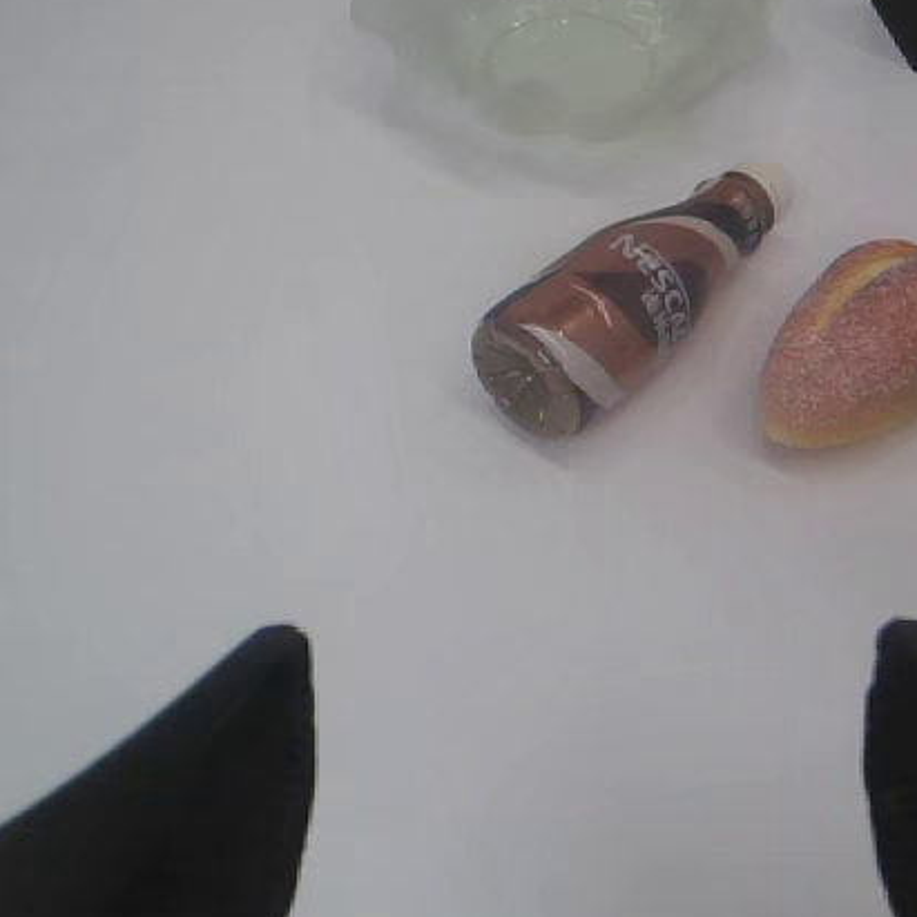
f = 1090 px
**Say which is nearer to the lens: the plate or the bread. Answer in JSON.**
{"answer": "bread"}

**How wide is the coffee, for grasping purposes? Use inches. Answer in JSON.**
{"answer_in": 2.2}

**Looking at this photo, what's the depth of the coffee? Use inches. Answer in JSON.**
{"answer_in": 16.1}

